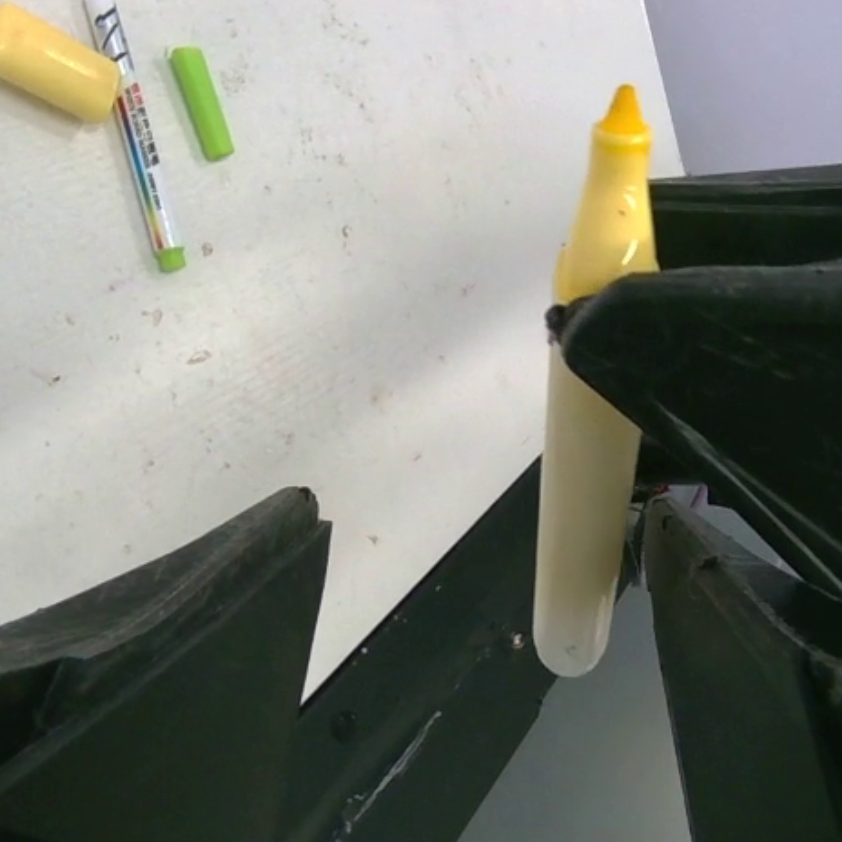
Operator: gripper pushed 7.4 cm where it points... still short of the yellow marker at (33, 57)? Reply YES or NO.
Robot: YES
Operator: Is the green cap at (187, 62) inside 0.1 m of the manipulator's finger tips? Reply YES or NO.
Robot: NO
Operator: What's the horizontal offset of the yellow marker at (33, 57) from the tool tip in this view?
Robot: Probably 15.2 cm left.
